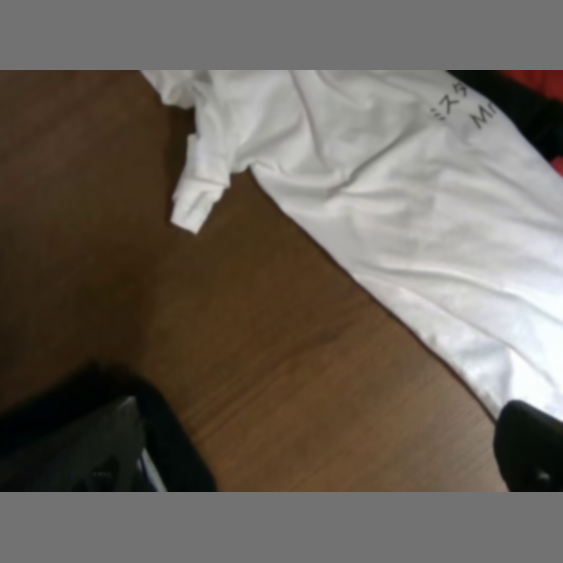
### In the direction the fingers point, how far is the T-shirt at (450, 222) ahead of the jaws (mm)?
221

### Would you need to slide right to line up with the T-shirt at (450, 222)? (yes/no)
yes

